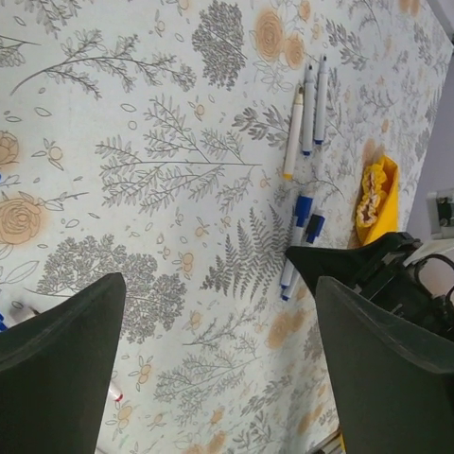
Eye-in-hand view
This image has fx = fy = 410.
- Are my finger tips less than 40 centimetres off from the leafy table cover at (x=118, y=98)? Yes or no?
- yes
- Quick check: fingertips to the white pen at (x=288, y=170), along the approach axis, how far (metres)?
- 0.225 metres
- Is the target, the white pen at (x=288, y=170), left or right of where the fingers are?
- right
